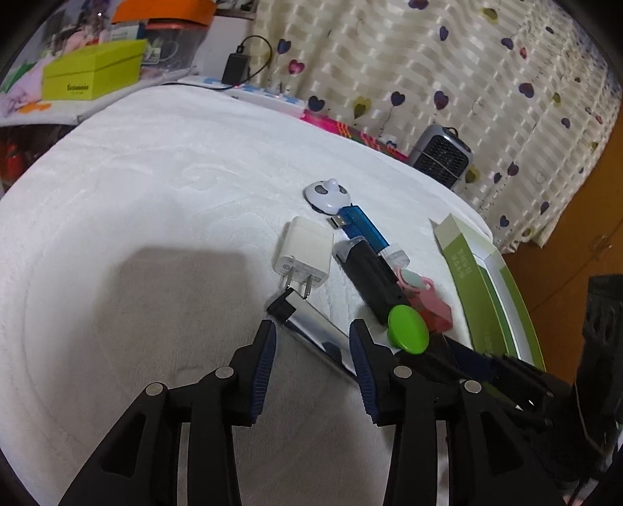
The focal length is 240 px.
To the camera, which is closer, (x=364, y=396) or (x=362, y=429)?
(x=364, y=396)

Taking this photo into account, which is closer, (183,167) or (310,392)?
(310,392)

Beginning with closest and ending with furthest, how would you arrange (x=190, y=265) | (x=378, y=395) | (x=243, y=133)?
1. (x=378, y=395)
2. (x=190, y=265)
3. (x=243, y=133)

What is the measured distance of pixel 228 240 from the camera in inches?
6.01

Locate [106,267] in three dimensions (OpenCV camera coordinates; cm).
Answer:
(-11.9, 0.2, 10.2)

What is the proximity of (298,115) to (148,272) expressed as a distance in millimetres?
399

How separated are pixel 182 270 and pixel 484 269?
404mm

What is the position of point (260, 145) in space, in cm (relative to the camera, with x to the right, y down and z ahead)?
(-5.6, -13.2, 24.0)

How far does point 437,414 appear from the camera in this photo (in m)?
0.062

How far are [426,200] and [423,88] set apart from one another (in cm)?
44.2

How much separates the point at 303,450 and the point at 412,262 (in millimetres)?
195

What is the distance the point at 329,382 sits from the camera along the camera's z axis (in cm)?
12.3

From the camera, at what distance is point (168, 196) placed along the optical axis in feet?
0.494

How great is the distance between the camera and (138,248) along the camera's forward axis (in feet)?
0.389

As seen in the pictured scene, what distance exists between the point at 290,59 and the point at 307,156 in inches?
19.48

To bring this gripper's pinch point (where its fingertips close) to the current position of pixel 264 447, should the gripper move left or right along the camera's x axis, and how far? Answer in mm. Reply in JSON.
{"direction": "left", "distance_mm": 22}

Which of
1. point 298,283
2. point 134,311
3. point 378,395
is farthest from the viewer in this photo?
point 298,283

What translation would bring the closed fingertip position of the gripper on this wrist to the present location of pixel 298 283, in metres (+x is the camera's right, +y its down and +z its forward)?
(-0.007, -0.022, 0.024)

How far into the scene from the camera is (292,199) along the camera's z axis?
8.12 inches

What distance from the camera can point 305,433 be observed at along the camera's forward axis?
0.327ft

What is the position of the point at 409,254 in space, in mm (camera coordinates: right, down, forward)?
(102, -10, 234)

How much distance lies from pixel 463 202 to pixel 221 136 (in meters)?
0.459

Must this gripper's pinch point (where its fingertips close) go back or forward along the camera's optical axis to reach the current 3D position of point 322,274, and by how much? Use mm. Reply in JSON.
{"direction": "forward", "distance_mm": 19}

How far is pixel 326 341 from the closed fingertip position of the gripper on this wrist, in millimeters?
13

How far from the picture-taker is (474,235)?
0.967ft

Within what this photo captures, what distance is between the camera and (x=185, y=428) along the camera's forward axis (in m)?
0.079

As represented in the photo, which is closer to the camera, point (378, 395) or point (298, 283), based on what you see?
point (378, 395)
